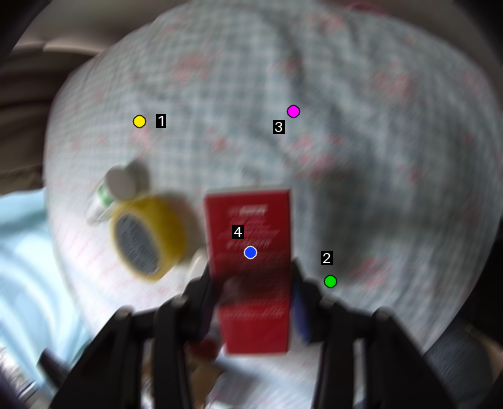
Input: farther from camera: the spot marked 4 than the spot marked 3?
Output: No
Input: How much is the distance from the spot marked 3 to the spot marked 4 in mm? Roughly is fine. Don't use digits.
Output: One hundred twenty millimetres
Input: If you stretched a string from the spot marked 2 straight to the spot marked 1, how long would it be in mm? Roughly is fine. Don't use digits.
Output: Two hundred seventy-six millimetres
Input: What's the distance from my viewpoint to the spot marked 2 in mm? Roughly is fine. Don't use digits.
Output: One hundred sixty-six millimetres
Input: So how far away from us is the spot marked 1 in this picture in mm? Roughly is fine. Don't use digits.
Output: One hundred ninety-one millimetres
